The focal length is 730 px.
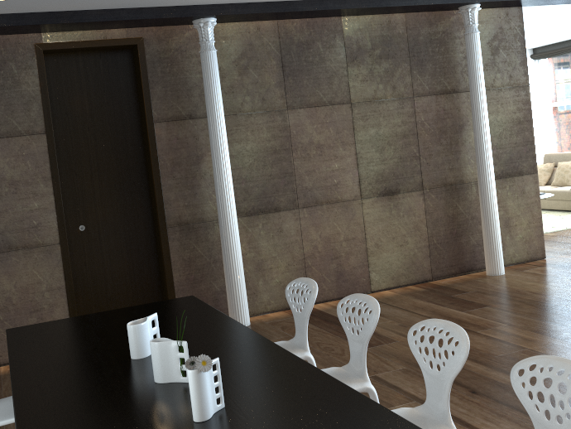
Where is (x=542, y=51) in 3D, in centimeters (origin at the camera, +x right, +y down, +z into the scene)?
(510, -323, 1471)

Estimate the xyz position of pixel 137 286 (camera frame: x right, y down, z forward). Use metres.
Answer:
(-1.44, 0.69, 7.10)

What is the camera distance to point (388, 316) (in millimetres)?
6756

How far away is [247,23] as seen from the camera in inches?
281

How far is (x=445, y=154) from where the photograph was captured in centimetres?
808

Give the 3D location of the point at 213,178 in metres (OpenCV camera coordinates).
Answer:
(-0.70, -0.35, 7.09)

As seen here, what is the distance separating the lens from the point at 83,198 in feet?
22.5

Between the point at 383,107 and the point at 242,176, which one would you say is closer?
the point at 242,176

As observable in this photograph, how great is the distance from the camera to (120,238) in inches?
276

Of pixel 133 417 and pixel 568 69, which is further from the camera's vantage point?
pixel 568 69

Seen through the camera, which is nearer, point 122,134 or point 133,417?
point 133,417

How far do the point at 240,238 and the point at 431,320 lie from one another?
410 cm

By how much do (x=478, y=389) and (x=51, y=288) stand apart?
3833 millimetres

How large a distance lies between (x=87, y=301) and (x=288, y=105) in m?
2.74

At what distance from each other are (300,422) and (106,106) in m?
5.05

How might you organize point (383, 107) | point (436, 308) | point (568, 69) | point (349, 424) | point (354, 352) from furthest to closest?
point (568, 69) → point (383, 107) → point (436, 308) → point (354, 352) → point (349, 424)

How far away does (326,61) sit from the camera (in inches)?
295

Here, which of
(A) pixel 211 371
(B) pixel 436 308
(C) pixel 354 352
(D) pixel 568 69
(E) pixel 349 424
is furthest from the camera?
(D) pixel 568 69

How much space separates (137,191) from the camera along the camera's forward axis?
706 centimetres

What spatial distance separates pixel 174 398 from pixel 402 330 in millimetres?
3661

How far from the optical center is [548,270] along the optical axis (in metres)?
8.02

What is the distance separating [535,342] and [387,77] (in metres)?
3.35

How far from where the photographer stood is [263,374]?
10.0ft
